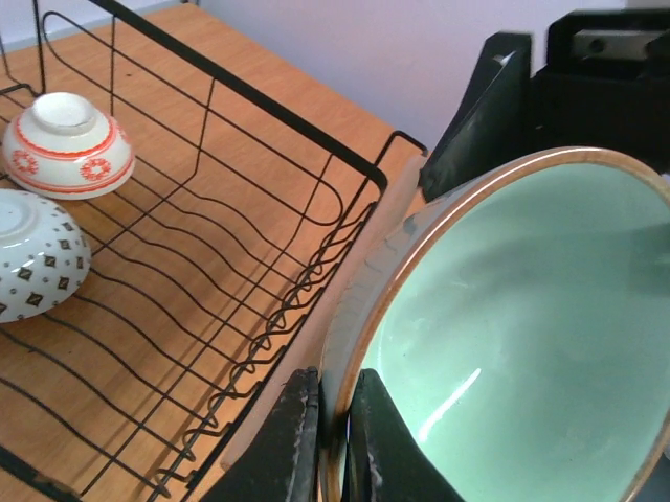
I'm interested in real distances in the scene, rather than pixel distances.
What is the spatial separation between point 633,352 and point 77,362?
358 mm

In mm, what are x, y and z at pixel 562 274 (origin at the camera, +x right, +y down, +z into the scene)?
(76, 9, 134)

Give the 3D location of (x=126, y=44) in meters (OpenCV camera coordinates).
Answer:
(-0.305, -0.302, 0.601)

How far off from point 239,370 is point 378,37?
0.595 m

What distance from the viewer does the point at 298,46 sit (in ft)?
2.467

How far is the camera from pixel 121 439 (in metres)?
0.301

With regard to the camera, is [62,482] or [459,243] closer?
[459,243]

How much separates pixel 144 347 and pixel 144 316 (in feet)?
0.099

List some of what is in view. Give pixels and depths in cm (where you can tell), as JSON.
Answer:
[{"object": "pale green bowl", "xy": [523, 314], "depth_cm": 13.9}, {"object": "black wire dish rack", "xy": [262, 126]}]

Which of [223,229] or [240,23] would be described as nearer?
[223,229]

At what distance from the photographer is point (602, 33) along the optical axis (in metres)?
0.164

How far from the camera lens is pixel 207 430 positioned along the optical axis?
0.322m

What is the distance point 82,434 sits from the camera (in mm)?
295

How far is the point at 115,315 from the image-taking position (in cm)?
34.0

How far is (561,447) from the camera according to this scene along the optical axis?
0.134 metres

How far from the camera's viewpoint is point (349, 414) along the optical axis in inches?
2.98

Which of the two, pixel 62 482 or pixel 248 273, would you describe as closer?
pixel 62 482

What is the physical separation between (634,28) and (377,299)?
0.165m
